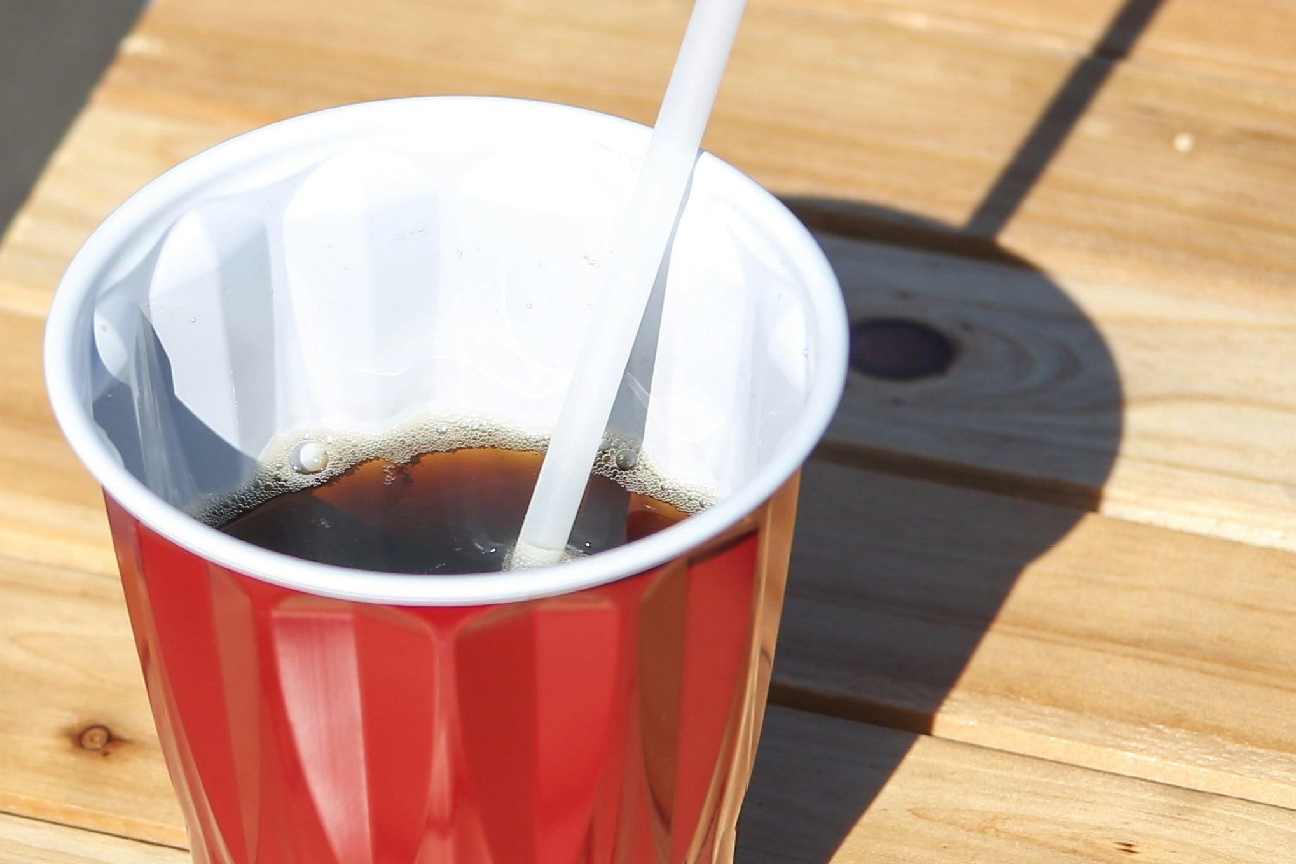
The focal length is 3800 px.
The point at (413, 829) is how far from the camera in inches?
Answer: About 16.6 inches
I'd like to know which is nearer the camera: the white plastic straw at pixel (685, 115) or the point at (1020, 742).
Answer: The white plastic straw at pixel (685, 115)
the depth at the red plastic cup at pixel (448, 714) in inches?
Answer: About 16.1 inches
